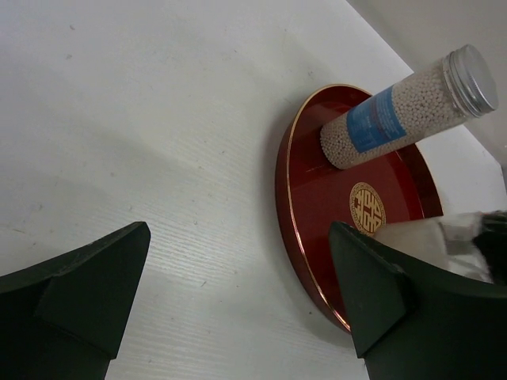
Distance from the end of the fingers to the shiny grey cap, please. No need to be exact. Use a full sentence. The shiny grey cap sits 8 in from the gripper's fingertips.
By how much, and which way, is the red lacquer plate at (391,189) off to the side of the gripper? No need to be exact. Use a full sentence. In the left-right direction, the red lacquer plate is displaced from the claw by 8 in to the right.
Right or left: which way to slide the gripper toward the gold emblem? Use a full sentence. To center on the gold emblem, the arm must translate right.
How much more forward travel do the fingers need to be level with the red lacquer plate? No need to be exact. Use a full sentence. Looking down the gripper's axis, the fingertips are behind the red lacquer plate by 7 in.
